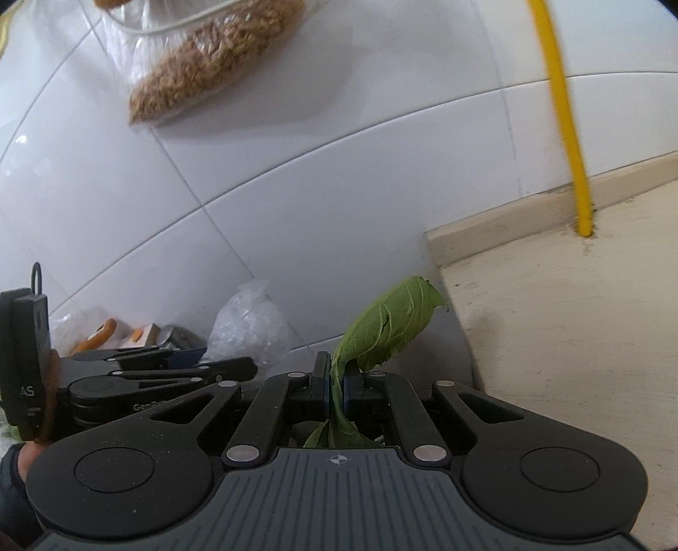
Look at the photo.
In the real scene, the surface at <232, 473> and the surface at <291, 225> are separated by 29.7 cm, point to point.
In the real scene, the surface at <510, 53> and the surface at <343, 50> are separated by 15.8 cm, point to point.
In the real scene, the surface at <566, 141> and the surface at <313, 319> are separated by 37.9 cm, point to point.
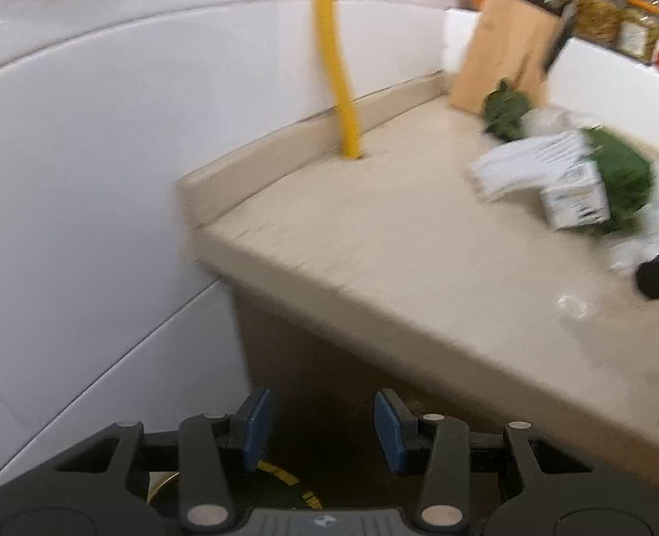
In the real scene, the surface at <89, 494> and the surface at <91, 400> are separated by 28.4 cm, point to point.
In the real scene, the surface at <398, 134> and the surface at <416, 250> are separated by 24.6 cm, point to point.
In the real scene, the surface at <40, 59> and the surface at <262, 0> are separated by 19.2 cm, point to point.
